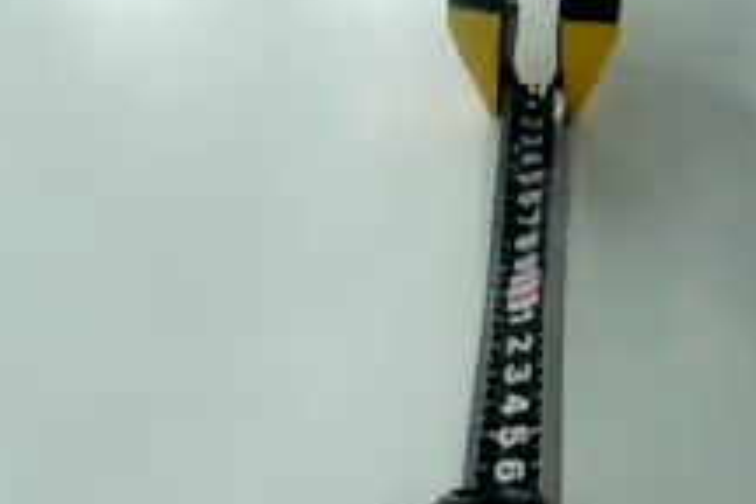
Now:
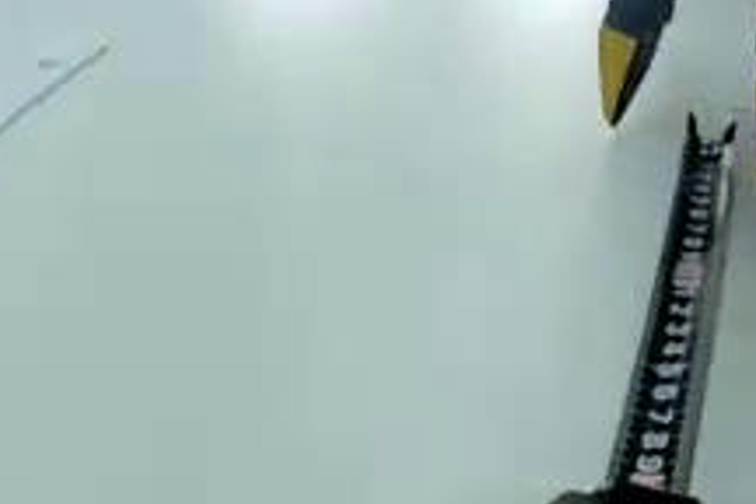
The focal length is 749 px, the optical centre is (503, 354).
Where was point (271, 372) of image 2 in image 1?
[107, 393]
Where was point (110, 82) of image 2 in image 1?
out of view
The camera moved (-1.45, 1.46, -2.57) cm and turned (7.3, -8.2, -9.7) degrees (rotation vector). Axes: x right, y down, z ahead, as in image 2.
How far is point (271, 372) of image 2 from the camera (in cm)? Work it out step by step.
In image 1: (107, 393)
Lens distortion: too large to triangulate
Depth ≈ 24.6 cm
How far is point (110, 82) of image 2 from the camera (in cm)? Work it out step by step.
In image 1: out of view, so can't triangulate
Depth ≈ 40.8 cm
